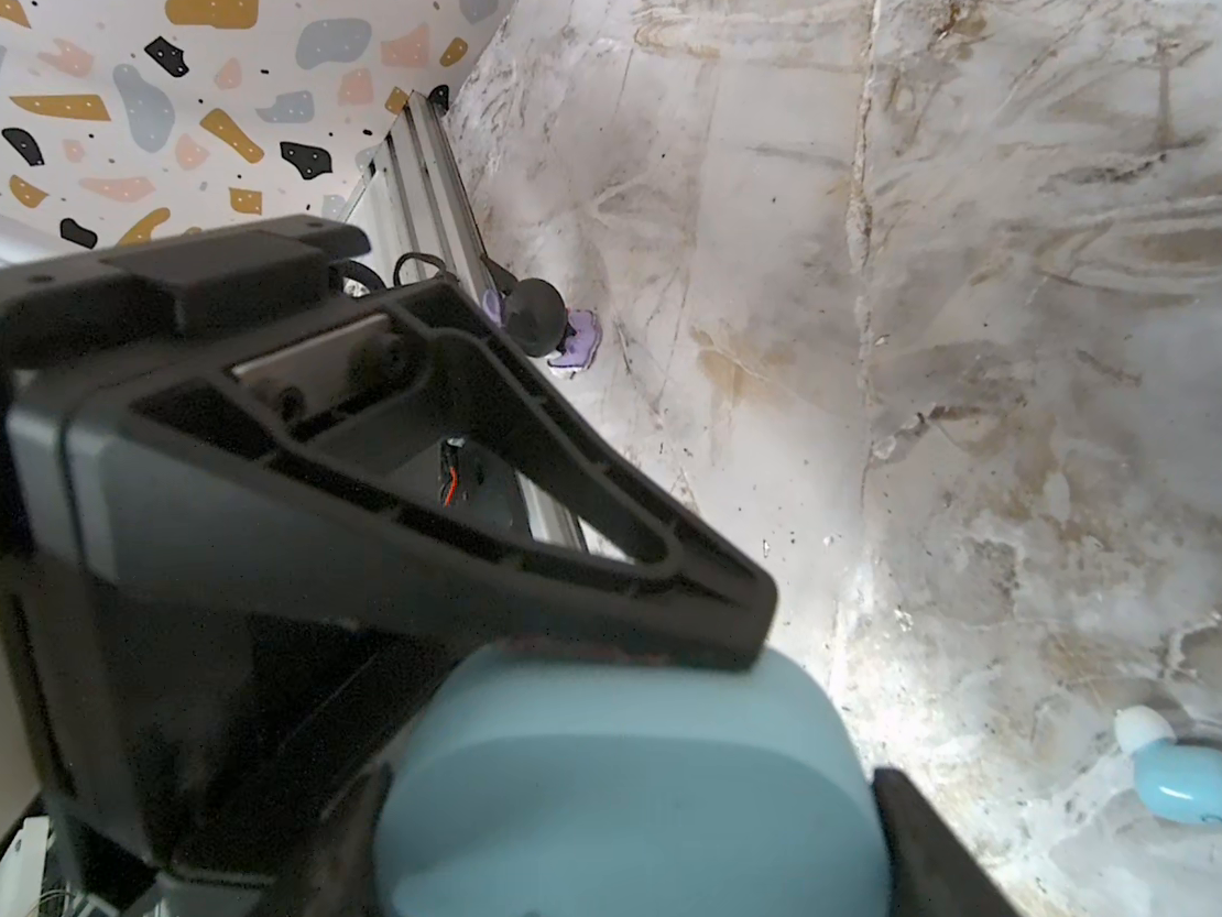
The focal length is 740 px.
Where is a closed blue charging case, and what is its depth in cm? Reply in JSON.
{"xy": [631, 833], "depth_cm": 8.0}
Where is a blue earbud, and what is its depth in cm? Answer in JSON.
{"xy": [1192, 782], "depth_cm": 16.4}
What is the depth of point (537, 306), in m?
0.349
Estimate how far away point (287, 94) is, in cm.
60.0
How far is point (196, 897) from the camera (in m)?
0.106
